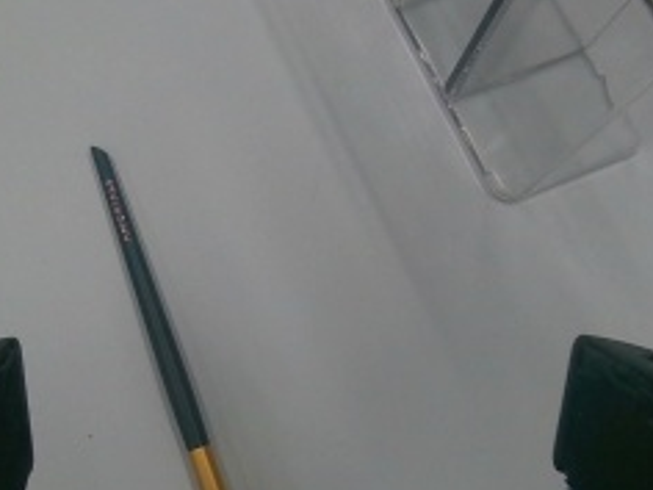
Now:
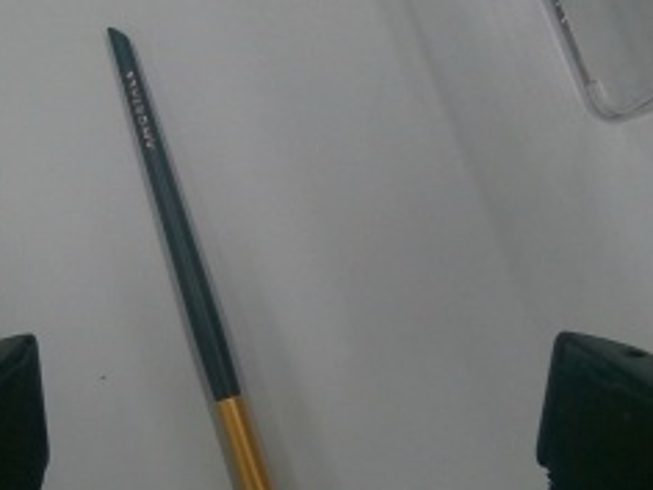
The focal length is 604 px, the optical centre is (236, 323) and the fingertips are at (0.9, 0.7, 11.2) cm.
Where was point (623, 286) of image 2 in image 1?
[536, 340]
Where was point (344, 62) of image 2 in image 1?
[286, 166]
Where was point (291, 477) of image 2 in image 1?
out of view
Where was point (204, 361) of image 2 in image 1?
[177, 417]
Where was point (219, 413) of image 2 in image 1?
[192, 462]
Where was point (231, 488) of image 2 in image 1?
out of view
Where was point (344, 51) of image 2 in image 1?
[286, 157]
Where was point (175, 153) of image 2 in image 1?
[150, 246]
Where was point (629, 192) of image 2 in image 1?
[529, 260]
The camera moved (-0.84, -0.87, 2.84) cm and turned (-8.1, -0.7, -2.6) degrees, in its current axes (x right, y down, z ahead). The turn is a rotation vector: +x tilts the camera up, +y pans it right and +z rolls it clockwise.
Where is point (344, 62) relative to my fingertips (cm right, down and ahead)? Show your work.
In image 1: (286, 166)
Lens distortion: small
With the camera's turn undone = (286, 166) rotated by (8.1, 0.7, 2.6) degrees = (305, 73)
Parallax in x = 305 - 344 = -39 px
Pixels from centre = 305 - 236 = 69 px
Depth = (focal length × move right - pixels from centre × move ahead) / parallax = (604 × (-0.84) - 69 × 2.84) / (-39) = (-507.36 - 195.96) / (-39) = -703.32 / (-39) = 18.0 cm
Right of the camera = (x - centre x) × depth / focal length = (344 - 236) × 18.0 / 604 = 3.2 cm
Down from the camera = (y - centre y) × depth / focal length = (62 - 323) × 18.0 / 604 = -7.8 cm
From the fingertips = (right, down, depth) - fingertips = (3.2, -7.8, 18.0) - (0.9, 0.7, 11.2) = (2.3, -8.5, 6.8) cm
Is that point where the fingertips would close? no
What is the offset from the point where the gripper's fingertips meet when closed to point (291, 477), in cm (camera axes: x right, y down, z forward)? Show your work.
In image 1: out of view, so can't triangulate
Depth ≈ 16.6 cm
Right of the camera = (x - centre x) × depth / focal length = (291 - 236) × 16.6 / 604 = 1.5 cm
Down from the camera = (y - centre y) × depth / focal length = (477 - 323) × 16.6 / 604 = 4.2 cm
From the fingertips = (right, down, depth) - fingertips = (1.5, 4.2, 16.6) - (0.9, 0.7, 11.2) = (0.6, 3.5, 5.4) cm
Is that point where the fingertips would close? no
